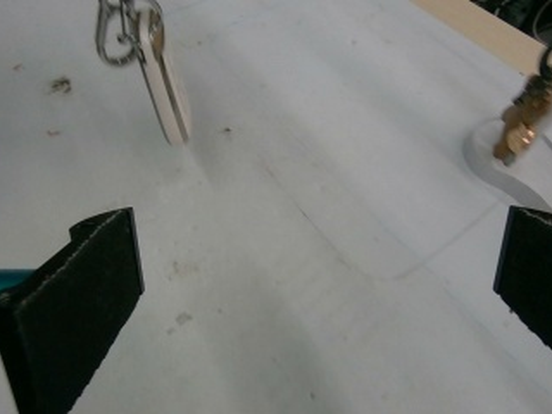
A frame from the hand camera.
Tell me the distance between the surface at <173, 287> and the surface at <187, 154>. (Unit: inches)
4.1 in
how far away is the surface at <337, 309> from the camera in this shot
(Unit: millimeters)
219 mm
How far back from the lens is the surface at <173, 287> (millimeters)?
227 mm
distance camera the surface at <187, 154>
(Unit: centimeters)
28.1 cm
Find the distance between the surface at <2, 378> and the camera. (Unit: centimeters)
20.2 cm
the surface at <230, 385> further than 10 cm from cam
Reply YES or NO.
YES
